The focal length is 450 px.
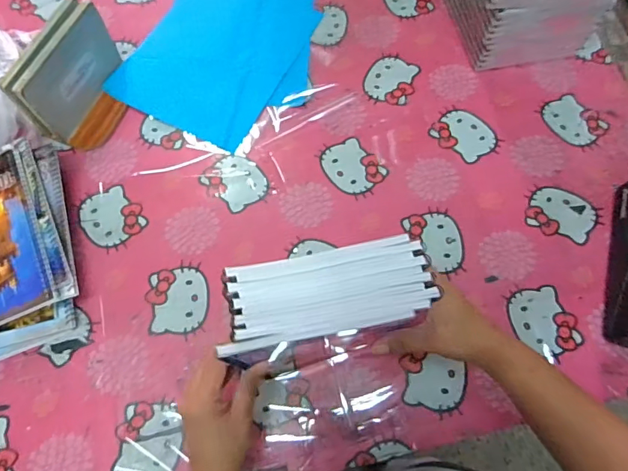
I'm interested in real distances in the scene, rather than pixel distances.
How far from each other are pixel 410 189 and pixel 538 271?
183 mm

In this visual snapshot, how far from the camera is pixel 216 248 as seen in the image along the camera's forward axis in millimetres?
563

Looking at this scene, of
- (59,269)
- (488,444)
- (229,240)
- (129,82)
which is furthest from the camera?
(488,444)

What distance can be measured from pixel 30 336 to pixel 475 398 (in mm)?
506

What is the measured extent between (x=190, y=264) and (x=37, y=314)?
0.175 meters

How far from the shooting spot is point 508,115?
636 mm

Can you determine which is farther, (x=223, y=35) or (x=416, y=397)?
(x=223, y=35)

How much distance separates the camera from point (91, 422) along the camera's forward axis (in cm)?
49.8

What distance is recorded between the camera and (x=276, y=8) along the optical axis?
2.246 ft

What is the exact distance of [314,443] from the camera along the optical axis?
496 mm

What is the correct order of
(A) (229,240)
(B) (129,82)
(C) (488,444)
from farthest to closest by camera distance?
(C) (488,444) > (B) (129,82) > (A) (229,240)

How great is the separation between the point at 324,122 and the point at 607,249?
389 millimetres

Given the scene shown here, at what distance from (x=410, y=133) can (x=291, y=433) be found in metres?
0.404

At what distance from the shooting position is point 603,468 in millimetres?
373

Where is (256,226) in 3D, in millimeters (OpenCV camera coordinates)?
(-74, -13, 572)

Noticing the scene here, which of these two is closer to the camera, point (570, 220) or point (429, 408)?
point (429, 408)

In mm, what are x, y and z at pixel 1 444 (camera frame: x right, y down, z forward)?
(-338, 225, 491)

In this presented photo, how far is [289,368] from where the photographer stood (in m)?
0.520

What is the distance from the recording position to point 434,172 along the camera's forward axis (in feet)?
1.977

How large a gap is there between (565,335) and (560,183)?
0.196 meters

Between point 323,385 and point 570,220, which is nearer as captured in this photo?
point 323,385

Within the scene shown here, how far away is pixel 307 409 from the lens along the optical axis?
0.506 metres

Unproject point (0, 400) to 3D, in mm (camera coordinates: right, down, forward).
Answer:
(-348, 182, 501)
